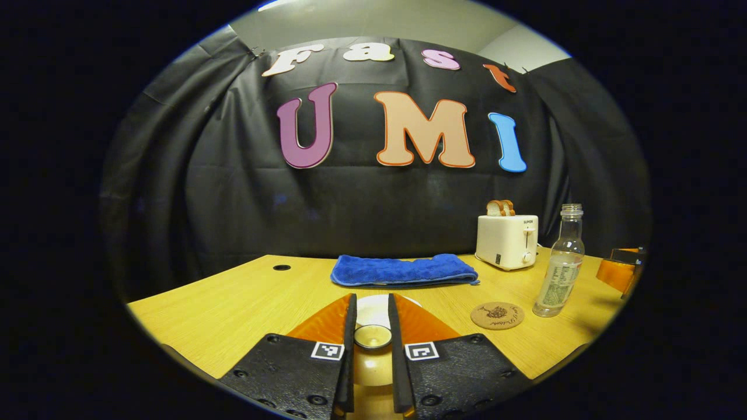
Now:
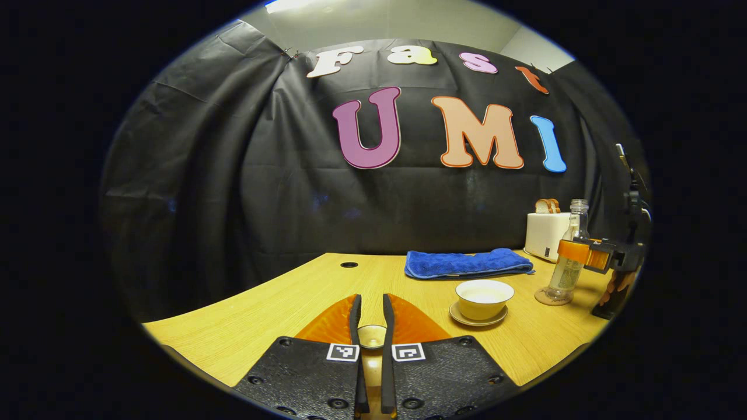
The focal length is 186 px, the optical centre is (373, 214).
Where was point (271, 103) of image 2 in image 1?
[224, 103]
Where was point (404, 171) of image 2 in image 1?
[340, 170]
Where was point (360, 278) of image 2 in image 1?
[283, 282]
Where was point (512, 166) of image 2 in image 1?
[461, 165]
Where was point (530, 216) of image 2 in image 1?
[480, 218]
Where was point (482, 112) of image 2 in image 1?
[431, 107]
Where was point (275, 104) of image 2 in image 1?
[226, 103]
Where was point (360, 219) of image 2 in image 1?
[295, 220]
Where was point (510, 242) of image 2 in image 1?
[459, 247]
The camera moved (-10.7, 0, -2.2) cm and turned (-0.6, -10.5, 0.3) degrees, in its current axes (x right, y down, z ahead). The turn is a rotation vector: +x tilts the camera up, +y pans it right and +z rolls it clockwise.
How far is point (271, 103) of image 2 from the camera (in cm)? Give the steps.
Match in image 1: (224, 103)
Lens distortion: too large to triangulate
Depth ≈ 54.8 cm
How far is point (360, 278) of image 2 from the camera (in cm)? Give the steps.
Match in image 1: (283, 282)
Lens distortion: too large to triangulate
Depth ≈ 43.1 cm
